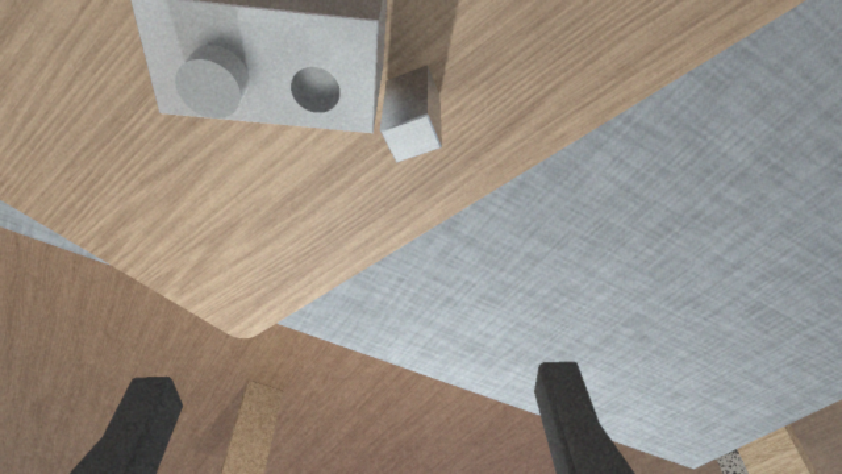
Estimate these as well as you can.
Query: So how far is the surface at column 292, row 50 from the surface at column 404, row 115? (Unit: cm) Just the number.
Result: 6.4
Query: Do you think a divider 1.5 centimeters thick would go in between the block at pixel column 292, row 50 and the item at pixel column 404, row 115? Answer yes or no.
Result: No
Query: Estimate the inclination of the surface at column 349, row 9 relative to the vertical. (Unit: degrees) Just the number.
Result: 0
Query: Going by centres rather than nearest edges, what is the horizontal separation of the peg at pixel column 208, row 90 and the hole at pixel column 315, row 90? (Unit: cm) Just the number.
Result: 4.0
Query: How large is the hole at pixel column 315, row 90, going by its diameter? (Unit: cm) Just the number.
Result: 2.1
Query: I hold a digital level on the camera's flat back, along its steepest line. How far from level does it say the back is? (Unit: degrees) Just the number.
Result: 42
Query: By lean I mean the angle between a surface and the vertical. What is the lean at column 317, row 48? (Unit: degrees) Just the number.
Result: 90
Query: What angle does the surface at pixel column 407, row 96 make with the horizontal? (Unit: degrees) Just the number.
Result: 90
